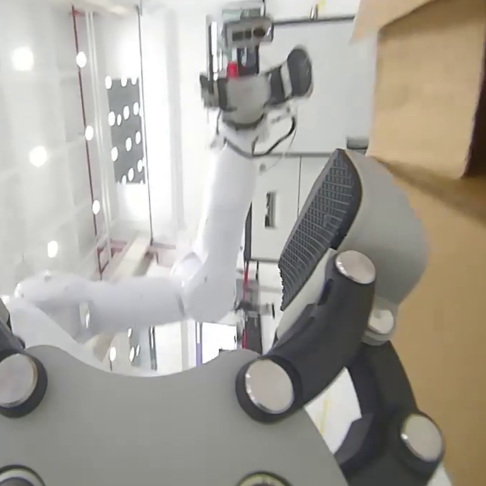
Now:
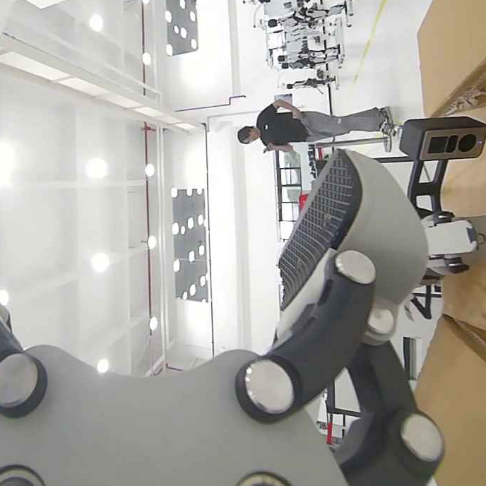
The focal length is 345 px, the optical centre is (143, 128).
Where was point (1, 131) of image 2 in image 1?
out of view
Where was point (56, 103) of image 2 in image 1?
out of view
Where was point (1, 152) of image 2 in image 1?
out of view
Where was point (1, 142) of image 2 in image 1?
out of view
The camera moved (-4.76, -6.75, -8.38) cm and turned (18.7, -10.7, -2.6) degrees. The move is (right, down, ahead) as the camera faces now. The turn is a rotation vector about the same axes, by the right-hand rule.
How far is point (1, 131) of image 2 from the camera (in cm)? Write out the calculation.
Match in image 1: out of view, so can't triangulate
Depth by eye ~ 636.0 cm
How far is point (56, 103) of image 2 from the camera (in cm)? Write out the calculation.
Match in image 1: out of view, so can't triangulate
Depth by eye ~ 729.8 cm
